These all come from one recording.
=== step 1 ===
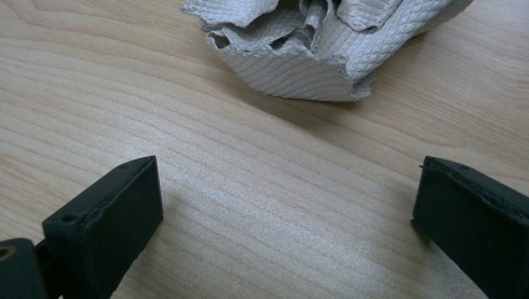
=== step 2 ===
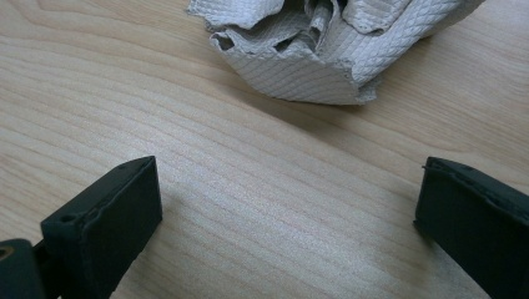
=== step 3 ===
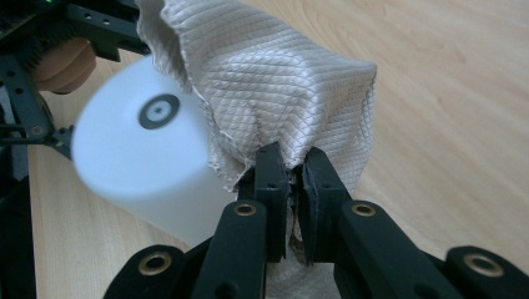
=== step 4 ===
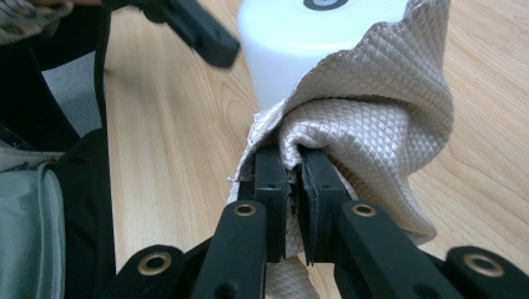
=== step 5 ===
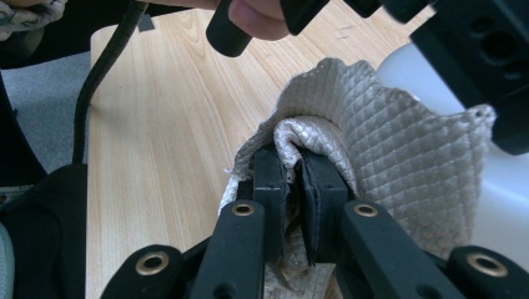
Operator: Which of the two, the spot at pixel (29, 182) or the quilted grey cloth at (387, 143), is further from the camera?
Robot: The spot at pixel (29, 182)
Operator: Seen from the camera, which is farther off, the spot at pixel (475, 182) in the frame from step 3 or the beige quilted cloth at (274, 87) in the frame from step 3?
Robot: The spot at pixel (475, 182) in the frame from step 3
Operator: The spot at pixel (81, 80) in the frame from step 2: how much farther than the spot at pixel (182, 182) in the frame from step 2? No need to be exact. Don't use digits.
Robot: Two centimetres
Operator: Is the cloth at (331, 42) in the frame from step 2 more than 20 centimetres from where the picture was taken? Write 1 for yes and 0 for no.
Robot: 0
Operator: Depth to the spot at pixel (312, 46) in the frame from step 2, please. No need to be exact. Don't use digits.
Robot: Eleven centimetres
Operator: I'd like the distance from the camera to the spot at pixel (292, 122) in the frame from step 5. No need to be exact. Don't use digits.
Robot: Ten centimetres
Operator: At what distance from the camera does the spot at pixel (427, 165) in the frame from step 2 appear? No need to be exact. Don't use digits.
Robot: Eight centimetres
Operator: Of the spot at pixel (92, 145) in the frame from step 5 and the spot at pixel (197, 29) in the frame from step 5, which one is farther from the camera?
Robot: The spot at pixel (197, 29) in the frame from step 5
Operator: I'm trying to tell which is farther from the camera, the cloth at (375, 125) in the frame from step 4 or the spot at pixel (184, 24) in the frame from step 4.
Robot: The spot at pixel (184, 24) in the frame from step 4
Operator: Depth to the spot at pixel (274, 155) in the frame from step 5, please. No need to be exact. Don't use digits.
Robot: Ten centimetres
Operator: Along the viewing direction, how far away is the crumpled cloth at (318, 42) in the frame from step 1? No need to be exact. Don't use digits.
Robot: Ten centimetres
